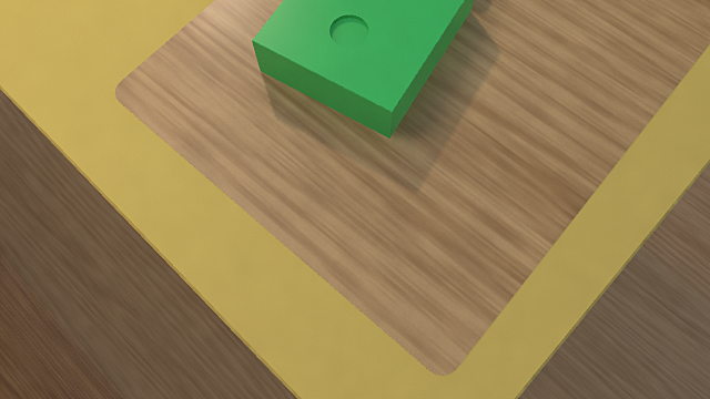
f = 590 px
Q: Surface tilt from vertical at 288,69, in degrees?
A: Approximately 0 deg
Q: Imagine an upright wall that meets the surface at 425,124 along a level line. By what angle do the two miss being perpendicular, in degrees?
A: Approximately 0 deg
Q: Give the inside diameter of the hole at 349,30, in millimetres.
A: Approximately 28 mm
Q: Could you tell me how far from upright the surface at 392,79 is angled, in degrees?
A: Approximately 90 deg
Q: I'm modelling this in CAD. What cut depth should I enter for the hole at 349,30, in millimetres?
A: Approximately 4 mm
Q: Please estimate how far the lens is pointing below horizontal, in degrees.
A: Approximately 69 deg
